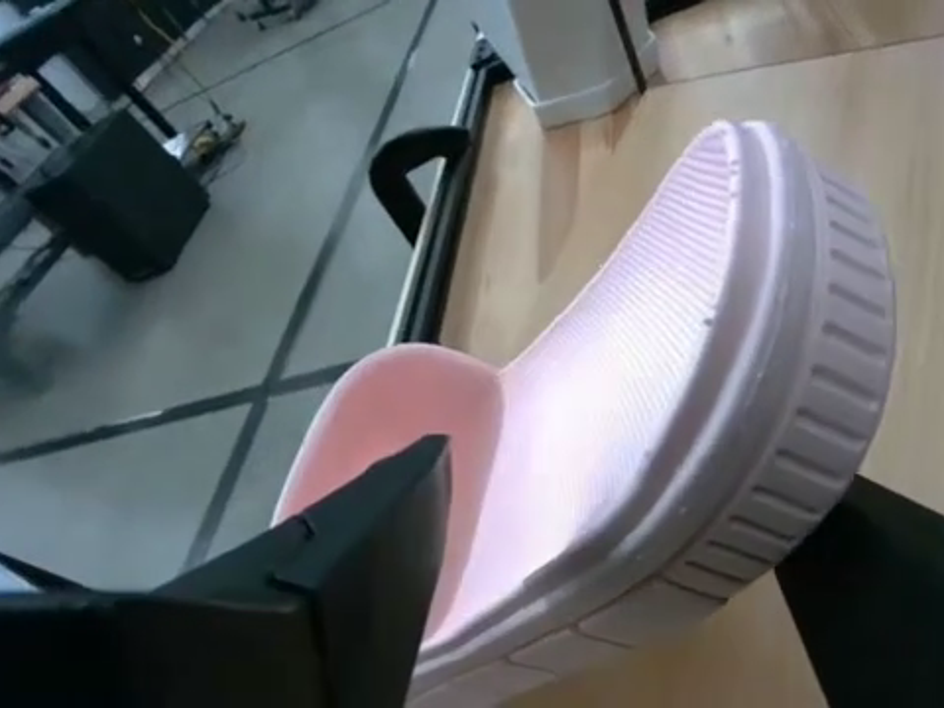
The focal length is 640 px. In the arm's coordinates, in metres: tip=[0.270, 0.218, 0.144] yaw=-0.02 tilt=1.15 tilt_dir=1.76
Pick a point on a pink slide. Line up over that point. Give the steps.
Pink slide: pixel (575, 569)
Where the gripper would land: below the picture
Error right in the picture ≈ -0.004 m
Error up in the picture ≈ -0.021 m, ignoring height (the point only appears above the landing spot because of the viewpoint)
Picture right, in the arm's axes = (cos(yaw), sin(yaw)) = (cos(-0.02), sin(-0.02)) = (1.000, -0.020)
Picture up, in the arm's axes = (-sin(yaw), cos(yaw)) = (0.020, 1.000)
Move = error right * picture right + error up * picture up = -0.004 * (1.000, -0.020) + (-0.021) * (0.020, 1.000) = (-0.004, -0.021) m
Goal = tip + move = (0.270, 0.218) + (-0.004, -0.021) = (0.266, 0.197) m
Length of the move = sqrt((-0.004)^2 + (-0.021)^2) = 0.021 m
Already lined up (within 0.02 m)? 0.021 >= 0.02, so no
